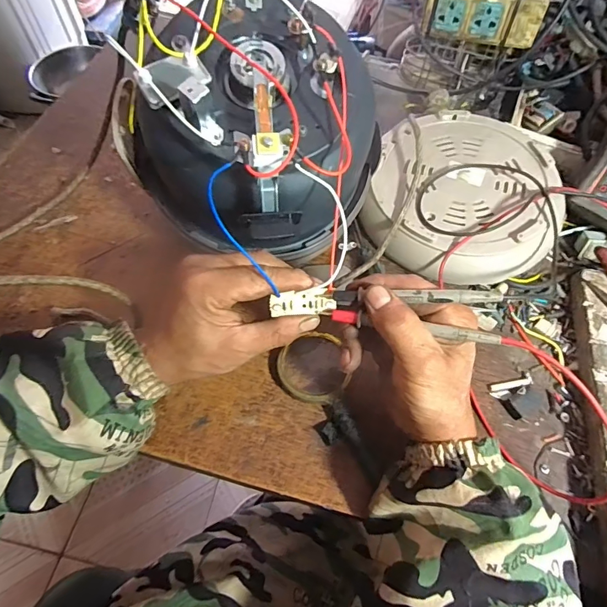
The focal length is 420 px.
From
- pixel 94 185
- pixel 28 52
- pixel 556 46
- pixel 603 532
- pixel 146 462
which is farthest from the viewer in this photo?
pixel 28 52

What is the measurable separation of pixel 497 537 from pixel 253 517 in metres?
0.37

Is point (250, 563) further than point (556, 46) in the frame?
No

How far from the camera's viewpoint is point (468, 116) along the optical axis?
1.643ft

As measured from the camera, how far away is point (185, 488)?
1074mm

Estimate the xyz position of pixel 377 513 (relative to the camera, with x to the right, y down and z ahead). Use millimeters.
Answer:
(55, 156, 316)

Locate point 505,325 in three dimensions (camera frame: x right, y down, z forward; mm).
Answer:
(206, 23, 433)

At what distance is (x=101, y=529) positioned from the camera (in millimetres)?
1022

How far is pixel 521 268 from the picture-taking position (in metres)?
0.43

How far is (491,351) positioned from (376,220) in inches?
6.95

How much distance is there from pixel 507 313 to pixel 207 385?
0.31m

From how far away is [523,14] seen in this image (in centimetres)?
48.0

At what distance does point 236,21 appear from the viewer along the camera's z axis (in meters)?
0.33

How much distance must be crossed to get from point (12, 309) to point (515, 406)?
0.47 m

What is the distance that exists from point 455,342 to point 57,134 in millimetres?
513

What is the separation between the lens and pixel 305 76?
32.6 cm

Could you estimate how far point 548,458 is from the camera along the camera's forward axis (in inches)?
14.58

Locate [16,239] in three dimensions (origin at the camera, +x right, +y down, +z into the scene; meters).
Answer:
(-0.288, -0.064, 0.424)

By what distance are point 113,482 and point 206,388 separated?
0.85 meters

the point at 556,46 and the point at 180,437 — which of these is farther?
the point at 556,46

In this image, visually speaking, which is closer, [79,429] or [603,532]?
[79,429]

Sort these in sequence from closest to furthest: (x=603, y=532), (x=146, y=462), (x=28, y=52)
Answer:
(x=603, y=532) → (x=146, y=462) → (x=28, y=52)

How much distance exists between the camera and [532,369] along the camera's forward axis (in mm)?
410
